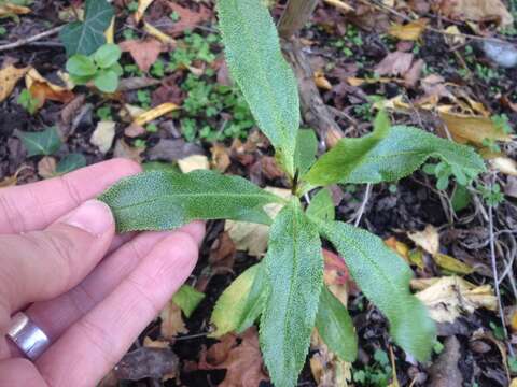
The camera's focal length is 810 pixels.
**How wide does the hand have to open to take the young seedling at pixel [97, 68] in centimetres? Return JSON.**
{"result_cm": 3.3}

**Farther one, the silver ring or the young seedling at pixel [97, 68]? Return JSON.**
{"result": "young seedling"}

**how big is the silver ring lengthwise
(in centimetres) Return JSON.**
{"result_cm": 2.2}

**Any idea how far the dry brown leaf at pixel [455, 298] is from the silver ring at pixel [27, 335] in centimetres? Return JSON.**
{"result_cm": 23.4}

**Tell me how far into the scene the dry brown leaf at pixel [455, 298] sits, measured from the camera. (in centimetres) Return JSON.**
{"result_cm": 46.0}

